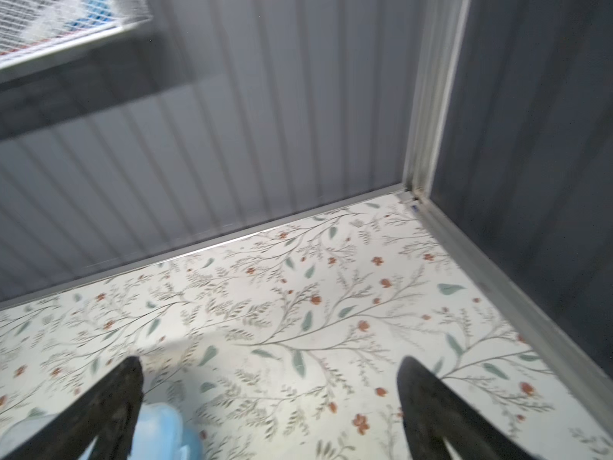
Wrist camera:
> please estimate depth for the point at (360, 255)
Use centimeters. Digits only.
45
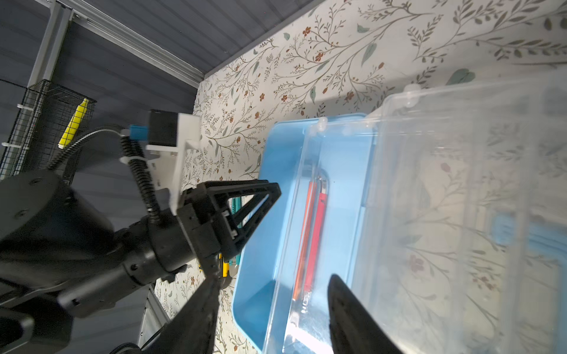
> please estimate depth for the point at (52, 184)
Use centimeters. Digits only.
13
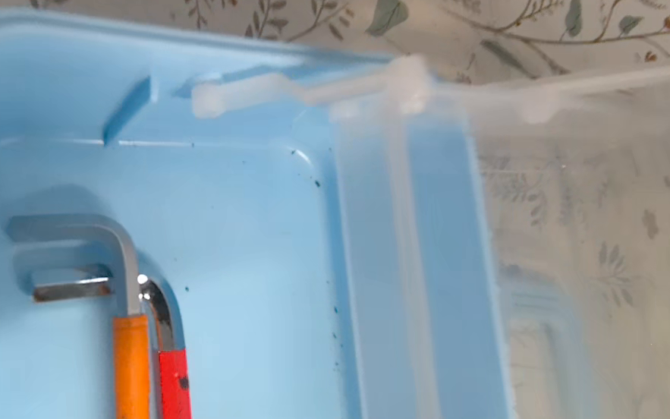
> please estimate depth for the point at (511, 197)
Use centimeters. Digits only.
30
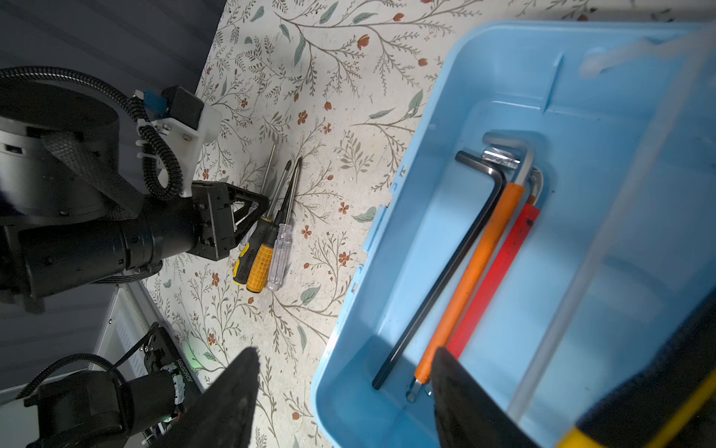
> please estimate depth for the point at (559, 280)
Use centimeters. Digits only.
17
